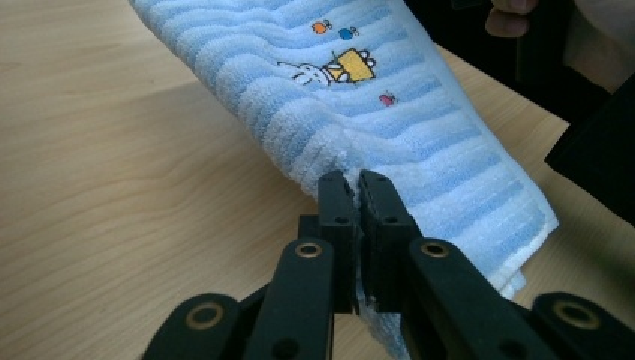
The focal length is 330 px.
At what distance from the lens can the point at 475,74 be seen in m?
0.36

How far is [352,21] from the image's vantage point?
0.20 m

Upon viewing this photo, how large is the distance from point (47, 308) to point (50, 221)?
49mm

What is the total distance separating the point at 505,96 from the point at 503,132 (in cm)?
6.6

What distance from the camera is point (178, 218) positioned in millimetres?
187

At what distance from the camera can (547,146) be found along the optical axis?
292 mm

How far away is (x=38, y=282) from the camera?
0.15m

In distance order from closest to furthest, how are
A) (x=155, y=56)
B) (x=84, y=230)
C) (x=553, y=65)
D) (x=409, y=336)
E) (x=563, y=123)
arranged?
(x=409, y=336) → (x=84, y=230) → (x=553, y=65) → (x=155, y=56) → (x=563, y=123)

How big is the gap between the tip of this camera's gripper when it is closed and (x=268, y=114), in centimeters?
5.2

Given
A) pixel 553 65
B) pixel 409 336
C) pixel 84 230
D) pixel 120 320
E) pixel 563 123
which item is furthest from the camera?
pixel 563 123

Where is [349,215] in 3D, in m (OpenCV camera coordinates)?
(0.008, 0.009, 0.084)

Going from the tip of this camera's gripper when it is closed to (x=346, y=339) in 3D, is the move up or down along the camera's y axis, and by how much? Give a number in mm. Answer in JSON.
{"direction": "down", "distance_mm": 71}

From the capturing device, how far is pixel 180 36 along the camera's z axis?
169 mm

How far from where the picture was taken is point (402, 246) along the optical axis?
0.259 ft

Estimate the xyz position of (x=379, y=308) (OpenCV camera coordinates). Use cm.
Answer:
(1.6, 3.3, 8.3)

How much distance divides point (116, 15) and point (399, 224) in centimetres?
36.3

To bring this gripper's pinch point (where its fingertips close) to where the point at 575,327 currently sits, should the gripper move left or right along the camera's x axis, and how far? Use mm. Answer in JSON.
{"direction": "right", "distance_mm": 31}

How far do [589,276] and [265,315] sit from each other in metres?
0.24

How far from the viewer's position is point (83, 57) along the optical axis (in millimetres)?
266

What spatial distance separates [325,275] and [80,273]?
0.512 feet

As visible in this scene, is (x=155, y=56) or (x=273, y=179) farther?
(x=155, y=56)

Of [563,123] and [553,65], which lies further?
[563,123]

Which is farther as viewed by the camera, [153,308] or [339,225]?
[153,308]

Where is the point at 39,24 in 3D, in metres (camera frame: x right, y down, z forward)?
(-0.245, -0.137, 0.285)

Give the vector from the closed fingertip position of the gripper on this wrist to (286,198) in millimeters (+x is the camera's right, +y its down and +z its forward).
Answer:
(-29, 4, 95)

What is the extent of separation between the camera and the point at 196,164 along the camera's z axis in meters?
0.21

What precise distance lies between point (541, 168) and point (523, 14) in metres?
0.14
